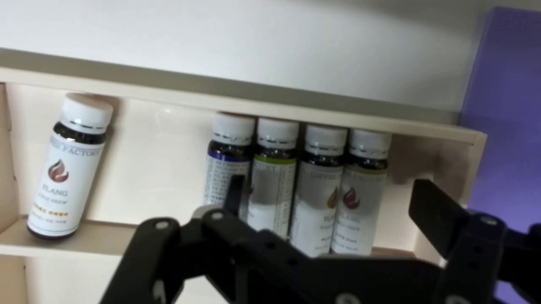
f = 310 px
Input: From end to end, how long is the lone bottle at 68,168?
a) 79 mm
b) 156 mm
c) 606 mm
d) 308 mm
Output: a
Input: Looking at this photo, what's the depth of the lone bottle at 68,168?
a) 98 mm
b) 161 mm
Output: b
Input: Please report the distance between the lens and the purple-banded bottle at 228,164.
a) 82 mm
b) 325 mm
c) 163 mm
Output: c
